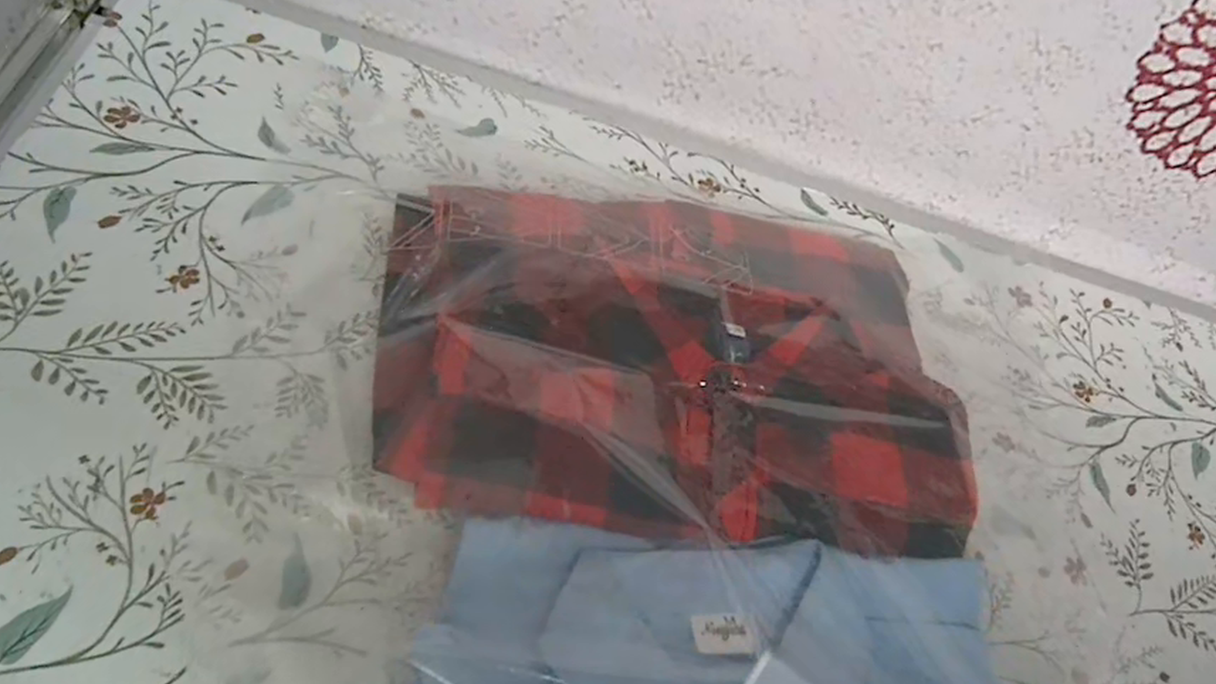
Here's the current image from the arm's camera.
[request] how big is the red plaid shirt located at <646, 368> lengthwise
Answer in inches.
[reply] 12.6 inches end to end.
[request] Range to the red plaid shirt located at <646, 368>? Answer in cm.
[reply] About 50.2 centimeters.
